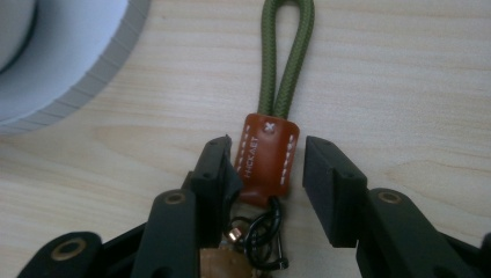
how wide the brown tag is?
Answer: Measured across, the brown tag comes to 2.3cm.
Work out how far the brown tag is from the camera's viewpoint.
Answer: The range from the camera to the brown tag is 11.0cm.
